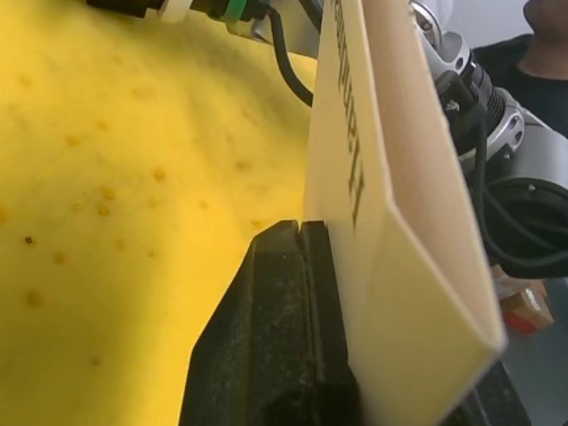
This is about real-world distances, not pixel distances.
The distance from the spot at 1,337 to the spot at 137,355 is 4 cm.
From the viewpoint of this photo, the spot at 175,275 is 19 cm away.
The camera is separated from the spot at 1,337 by 14 cm.
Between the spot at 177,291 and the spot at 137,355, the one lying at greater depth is the spot at 177,291.
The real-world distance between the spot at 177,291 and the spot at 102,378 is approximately 4 cm.
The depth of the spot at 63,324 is 15 cm.
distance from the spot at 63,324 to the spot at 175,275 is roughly 5 cm
